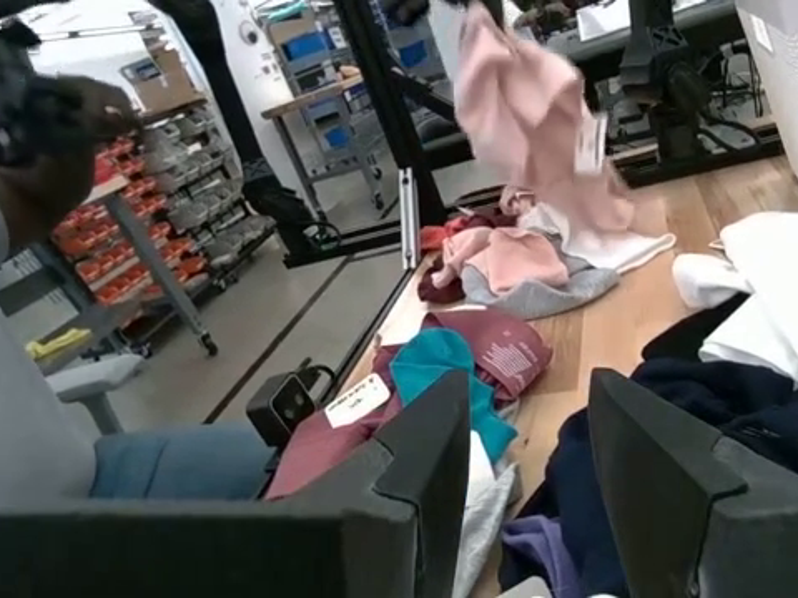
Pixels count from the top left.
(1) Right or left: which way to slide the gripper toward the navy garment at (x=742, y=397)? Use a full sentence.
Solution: Measured against the claw, the navy garment at (x=742, y=397) lies right.
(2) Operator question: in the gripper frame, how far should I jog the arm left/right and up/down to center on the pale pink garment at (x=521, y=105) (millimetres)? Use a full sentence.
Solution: In the tool frame, pointing the fingers straight at the pale pink garment at (x=521, y=105) calls for a shift of 32 mm right and 52 mm up.
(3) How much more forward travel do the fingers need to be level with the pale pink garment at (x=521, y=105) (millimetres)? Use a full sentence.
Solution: The pale pink garment at (x=521, y=105) lies ahead of the gripper tips, along the gripper axis, by 435 mm.
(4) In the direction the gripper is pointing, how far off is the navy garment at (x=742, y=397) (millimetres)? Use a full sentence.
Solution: In the pointing direction, the distance still to close between the jaws and the navy garment at (x=742, y=397) is 161 mm.
